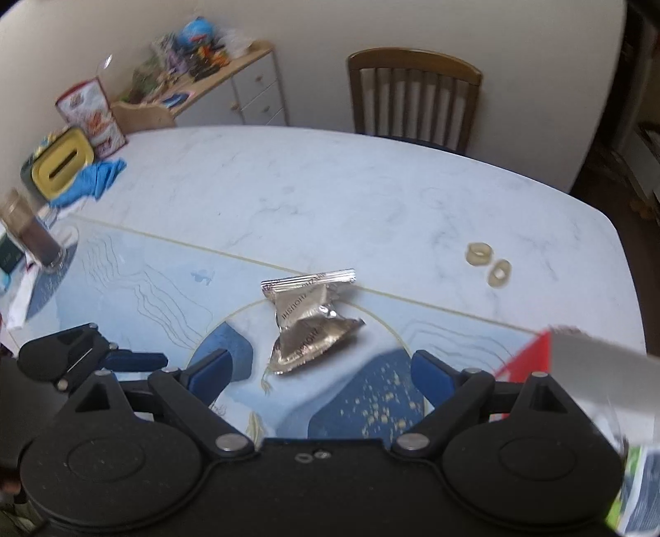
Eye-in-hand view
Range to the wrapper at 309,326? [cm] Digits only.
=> 27.5
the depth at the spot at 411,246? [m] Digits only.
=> 0.359
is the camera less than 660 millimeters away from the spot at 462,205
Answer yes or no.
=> yes
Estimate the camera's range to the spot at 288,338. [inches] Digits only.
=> 11.0
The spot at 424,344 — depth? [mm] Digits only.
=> 291
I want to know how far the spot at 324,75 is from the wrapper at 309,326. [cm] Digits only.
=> 111.5
